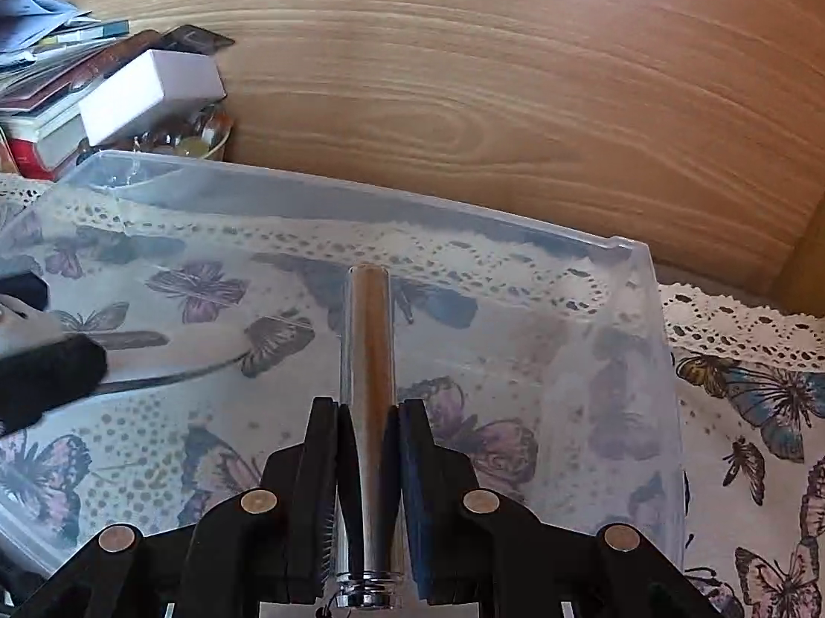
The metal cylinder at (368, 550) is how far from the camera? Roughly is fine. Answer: ~9 cm
